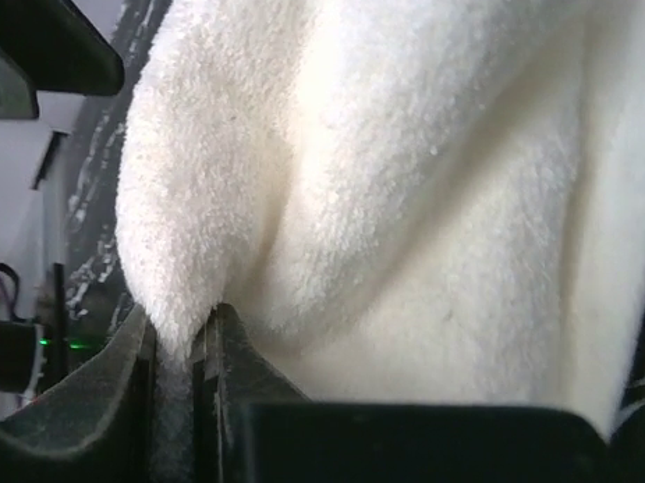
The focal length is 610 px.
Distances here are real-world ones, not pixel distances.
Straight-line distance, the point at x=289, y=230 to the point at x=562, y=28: 81 millimetres.
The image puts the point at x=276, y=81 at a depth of 148 millimetres.
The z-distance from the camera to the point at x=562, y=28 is 154 millimetres.
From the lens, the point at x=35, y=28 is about 226 millimetres away.
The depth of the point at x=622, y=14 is 160 millimetres.
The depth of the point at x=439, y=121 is 139 millimetres.
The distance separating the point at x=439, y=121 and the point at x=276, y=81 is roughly 40 millimetres.
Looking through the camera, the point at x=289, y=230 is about 143 millimetres away.
